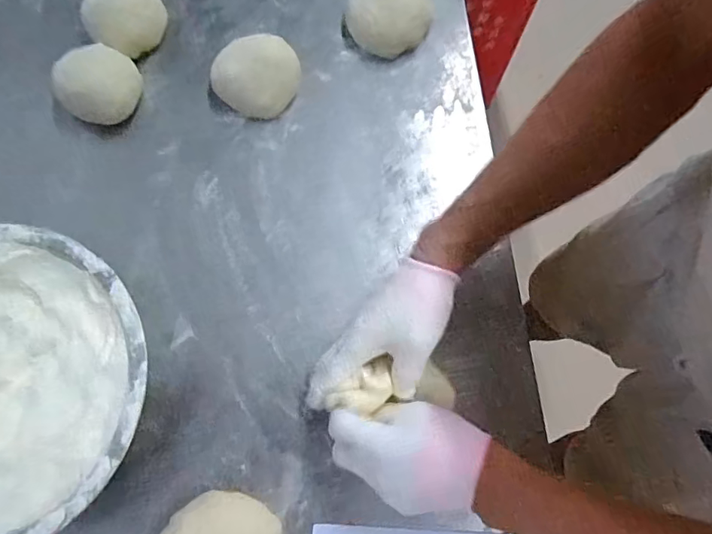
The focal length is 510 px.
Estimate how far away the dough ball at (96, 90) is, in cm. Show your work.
Edges: (51, 84), (143, 84)
Physical size ≈ 10.8 cm
Size in the image = 143 - 51 = 92 px
Depth = focal length × physical size / size in the image = 510 × 10.8 / 92 = 59.9 cm
